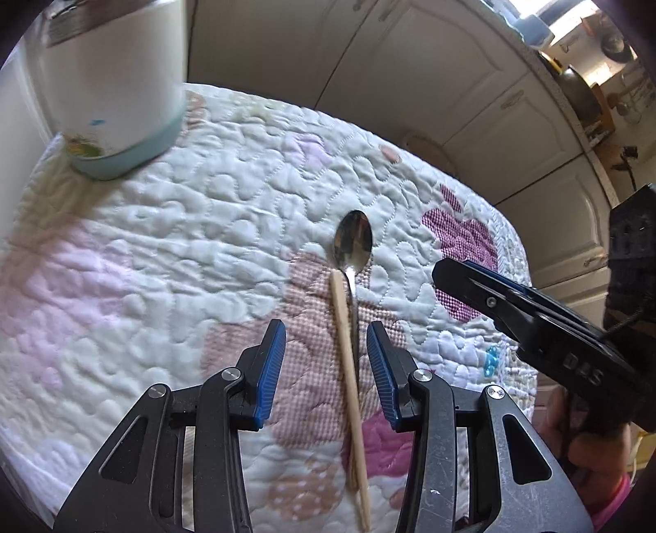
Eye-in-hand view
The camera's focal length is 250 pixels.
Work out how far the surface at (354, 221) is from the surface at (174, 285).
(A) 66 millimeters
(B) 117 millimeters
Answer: B
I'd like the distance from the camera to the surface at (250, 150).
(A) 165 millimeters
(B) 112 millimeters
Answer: A
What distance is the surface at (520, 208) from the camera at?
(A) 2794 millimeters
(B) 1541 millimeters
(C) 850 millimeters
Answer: C
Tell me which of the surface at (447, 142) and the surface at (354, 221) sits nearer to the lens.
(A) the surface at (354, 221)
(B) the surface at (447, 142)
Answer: A
